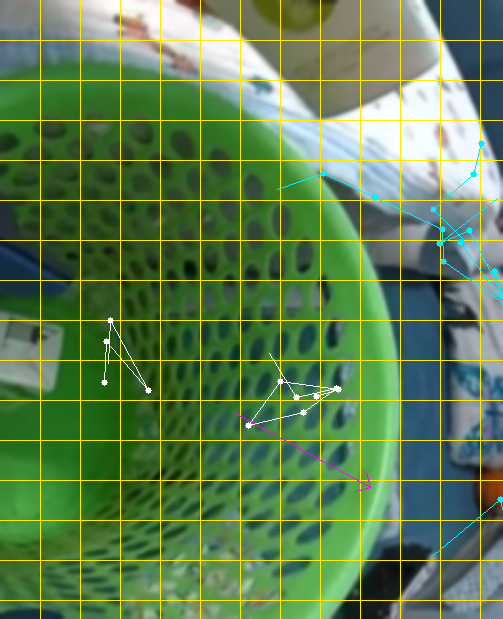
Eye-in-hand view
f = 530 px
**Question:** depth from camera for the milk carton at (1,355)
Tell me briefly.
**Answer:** Somewhere near 28 cm.

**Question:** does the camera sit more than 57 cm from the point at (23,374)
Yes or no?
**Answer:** No

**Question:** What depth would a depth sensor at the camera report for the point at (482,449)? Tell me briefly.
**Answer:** 97 cm or so.

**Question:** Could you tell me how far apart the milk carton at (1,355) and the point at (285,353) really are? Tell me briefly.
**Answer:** Just about 17 cm.

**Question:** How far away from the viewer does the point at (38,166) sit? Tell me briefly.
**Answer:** Somewhere near 23 cm.

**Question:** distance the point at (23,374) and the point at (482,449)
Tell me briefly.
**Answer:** Roughly 94 cm in a straight line.

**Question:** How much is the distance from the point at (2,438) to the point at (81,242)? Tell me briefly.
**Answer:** About 16 cm apart.

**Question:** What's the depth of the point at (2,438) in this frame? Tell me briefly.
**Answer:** The point at (2,438) sits about 36 cm away.

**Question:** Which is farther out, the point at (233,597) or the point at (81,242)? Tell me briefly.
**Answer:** It would be the point at (81,242).

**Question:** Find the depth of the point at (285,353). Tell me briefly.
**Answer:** 32 cm or so.

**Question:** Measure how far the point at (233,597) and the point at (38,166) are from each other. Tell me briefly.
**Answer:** ~23 cm

